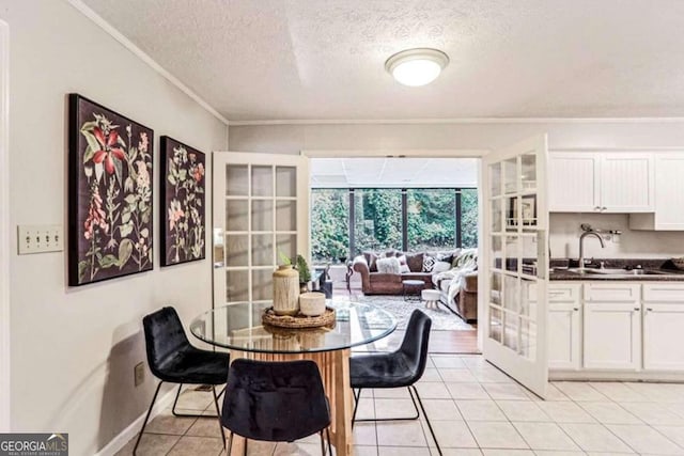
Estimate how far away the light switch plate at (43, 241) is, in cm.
150.1
